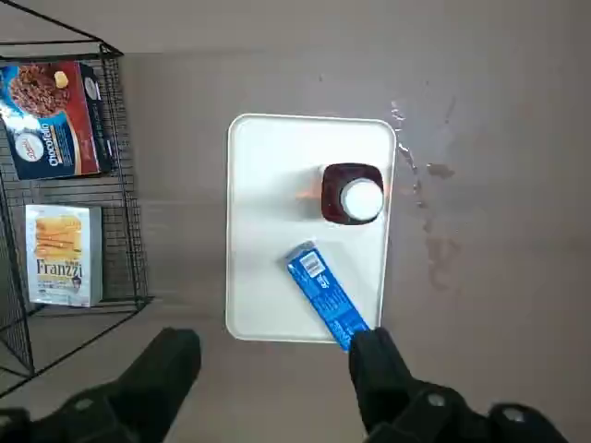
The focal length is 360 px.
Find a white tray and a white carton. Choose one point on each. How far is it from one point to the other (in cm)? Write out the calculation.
White tray: at (278, 152), depth ≈ 57.2 cm
White carton: at (65, 235), depth ≈ 53.7 cm
Difference across the image ≈ 34.8 cm
Depth difference = 57.2 - 53.7 = 3.5 cm
Distance = sqrt(difference across the image^2 + depth difference^2) = sqrt(34.8^2 + 3.5^2) = 35.0 cm
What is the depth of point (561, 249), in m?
0.609
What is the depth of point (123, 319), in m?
0.609
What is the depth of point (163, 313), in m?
0.612
